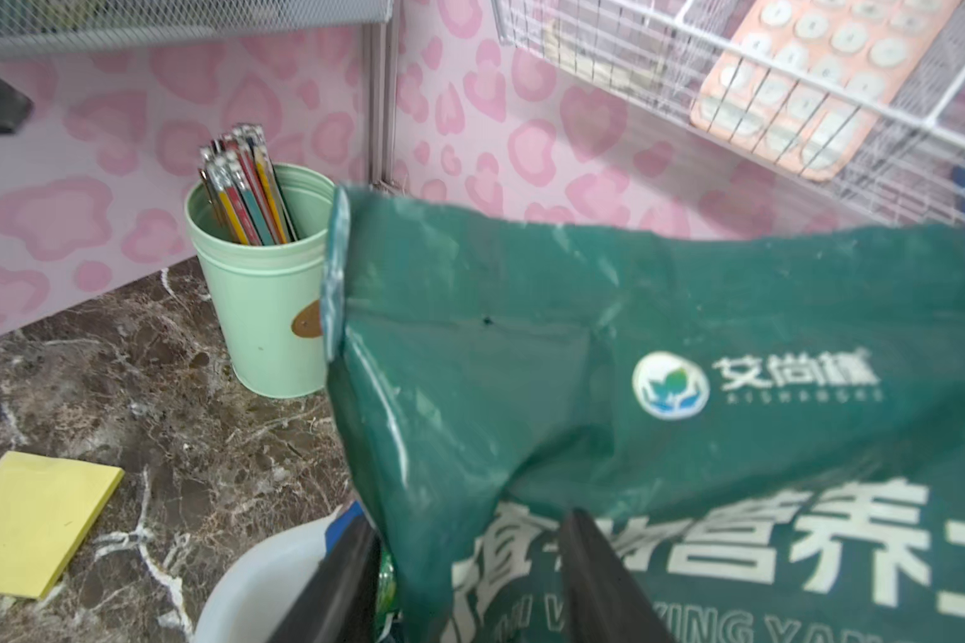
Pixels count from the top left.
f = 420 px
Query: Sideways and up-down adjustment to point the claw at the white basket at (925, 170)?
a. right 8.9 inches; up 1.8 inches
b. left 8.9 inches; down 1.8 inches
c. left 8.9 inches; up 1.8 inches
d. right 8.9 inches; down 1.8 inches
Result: a
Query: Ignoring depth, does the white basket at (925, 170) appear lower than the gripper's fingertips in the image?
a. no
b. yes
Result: a
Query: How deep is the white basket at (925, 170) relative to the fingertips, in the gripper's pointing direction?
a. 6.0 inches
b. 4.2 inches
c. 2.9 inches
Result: a
